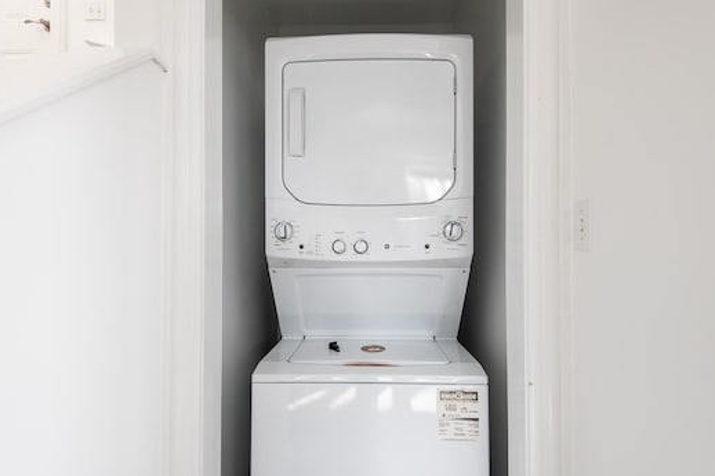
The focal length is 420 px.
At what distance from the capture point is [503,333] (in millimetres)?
1521

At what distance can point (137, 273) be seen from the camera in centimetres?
110

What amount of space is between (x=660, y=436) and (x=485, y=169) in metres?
1.22

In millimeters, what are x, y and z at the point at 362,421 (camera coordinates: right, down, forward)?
(16, 576, 1318)

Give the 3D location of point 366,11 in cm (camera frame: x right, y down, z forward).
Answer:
(6, -137, 261)

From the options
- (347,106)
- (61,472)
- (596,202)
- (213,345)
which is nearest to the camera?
(61,472)

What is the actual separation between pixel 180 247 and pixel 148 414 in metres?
0.46

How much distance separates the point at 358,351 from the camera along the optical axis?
1591 millimetres

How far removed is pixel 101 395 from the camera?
0.94m

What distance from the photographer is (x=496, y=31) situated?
1.73 metres

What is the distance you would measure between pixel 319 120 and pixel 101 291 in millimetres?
951

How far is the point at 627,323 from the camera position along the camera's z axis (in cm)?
90

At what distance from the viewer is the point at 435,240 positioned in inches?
61.9

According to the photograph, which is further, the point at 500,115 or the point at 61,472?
the point at 500,115

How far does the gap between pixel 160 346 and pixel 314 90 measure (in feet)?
3.36

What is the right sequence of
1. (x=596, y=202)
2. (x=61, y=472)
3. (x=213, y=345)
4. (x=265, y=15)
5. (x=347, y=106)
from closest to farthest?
(x=61, y=472) → (x=596, y=202) → (x=213, y=345) → (x=347, y=106) → (x=265, y=15)

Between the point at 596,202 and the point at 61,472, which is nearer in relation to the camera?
the point at 61,472

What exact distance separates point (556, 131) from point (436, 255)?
1.96 feet

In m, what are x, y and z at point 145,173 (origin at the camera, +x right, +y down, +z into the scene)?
(-0.57, -0.17, 1.14)

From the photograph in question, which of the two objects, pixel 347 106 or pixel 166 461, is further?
pixel 347 106

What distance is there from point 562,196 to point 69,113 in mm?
1178

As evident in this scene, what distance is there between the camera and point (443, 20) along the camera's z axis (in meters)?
2.62

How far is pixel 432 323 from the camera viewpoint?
1757 mm
